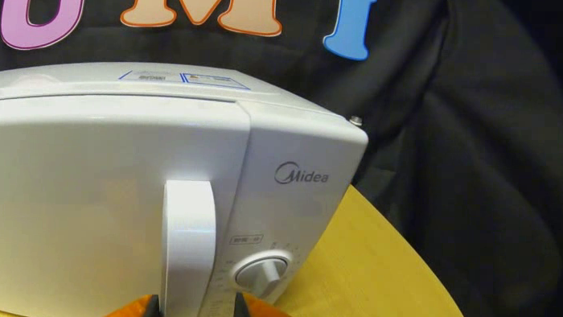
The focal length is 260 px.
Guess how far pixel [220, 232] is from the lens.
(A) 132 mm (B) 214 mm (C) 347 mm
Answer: A
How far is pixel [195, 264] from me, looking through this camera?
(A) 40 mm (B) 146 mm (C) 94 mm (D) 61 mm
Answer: C
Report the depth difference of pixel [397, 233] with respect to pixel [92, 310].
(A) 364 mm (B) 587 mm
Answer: A
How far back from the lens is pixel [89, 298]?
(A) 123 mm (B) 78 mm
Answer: A
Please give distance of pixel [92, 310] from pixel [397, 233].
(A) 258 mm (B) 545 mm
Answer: B
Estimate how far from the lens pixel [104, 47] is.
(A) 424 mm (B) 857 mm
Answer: A
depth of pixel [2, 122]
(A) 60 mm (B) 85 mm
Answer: A
